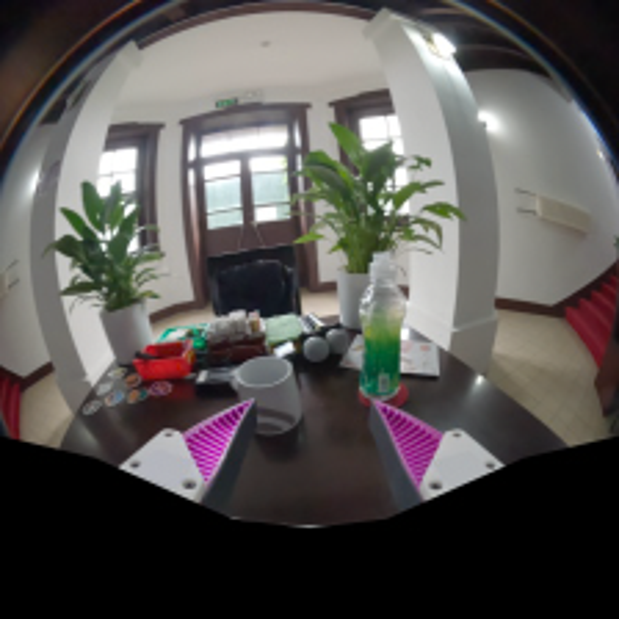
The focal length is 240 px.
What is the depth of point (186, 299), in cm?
340.5
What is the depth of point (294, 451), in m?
0.29
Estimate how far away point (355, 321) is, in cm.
63.2
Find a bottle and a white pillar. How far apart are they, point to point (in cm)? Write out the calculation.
Bottle: at (382, 305), depth ≈ 27.9 cm
White pillar: at (451, 288), depth ≈ 109.3 cm
Difference in the image plane ≈ 64.8 cm
Depth difference = 109.3 − 27.9 = 81.4 cm
Total distance = √(difference in the image plane² + depth difference²) = √(64.8² + 81.4²) = 104.0 cm
